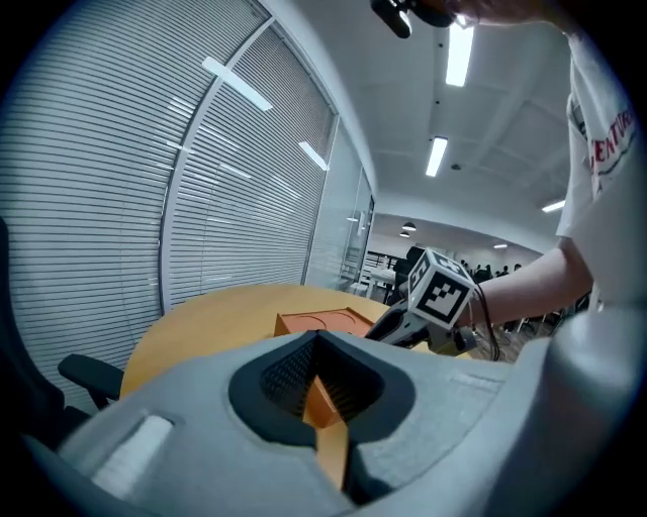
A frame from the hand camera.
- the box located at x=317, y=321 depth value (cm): 39
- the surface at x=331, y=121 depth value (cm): 123
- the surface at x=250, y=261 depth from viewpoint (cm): 85
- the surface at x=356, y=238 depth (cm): 298
